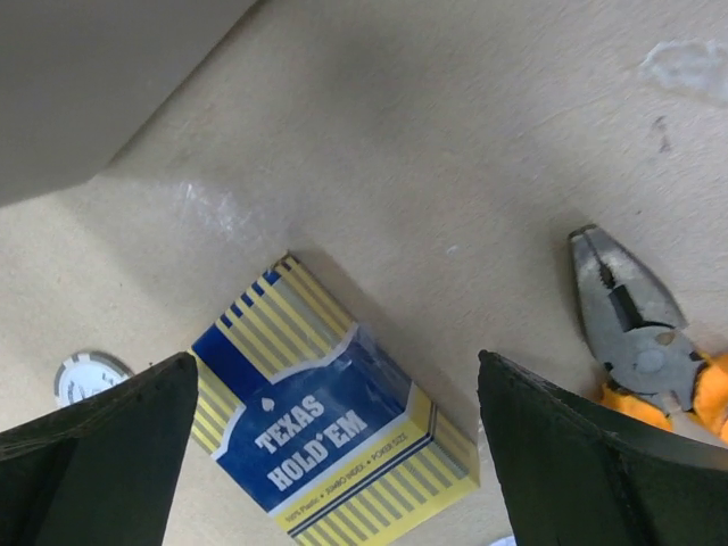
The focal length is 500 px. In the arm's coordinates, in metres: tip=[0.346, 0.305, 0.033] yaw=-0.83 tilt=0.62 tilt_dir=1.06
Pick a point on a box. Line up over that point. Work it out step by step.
Box: at (334, 438)
Going straight down, the gripper lands at: (336, 367)
Gap right in the image ≈ 0.000 m
Gap up in the image ≈ -0.024 m
Image right, in the arm's axes = (cos(yaw), sin(yaw)) = (cos(-0.83), sin(-0.83)) = (0.675, -0.738)
Image up, in the arm's axes = (-sin(yaw), cos(yaw)) = (0.738, 0.675)
Move = gap right · image right + gap up · image up = 0.000 · (0.675, -0.738) + (-0.024) · (0.738, 0.675) = (-0.018, -0.016) m
New position = tip + move = (0.346, 0.305) + (-0.018, -0.016) = (0.328, 0.289) m
Length of the move = √((-0.018)² + (-0.016)²) = 0.024 m
Lined up before the move (within 0.02 m)? 0.024 ≥ 0.02, so no
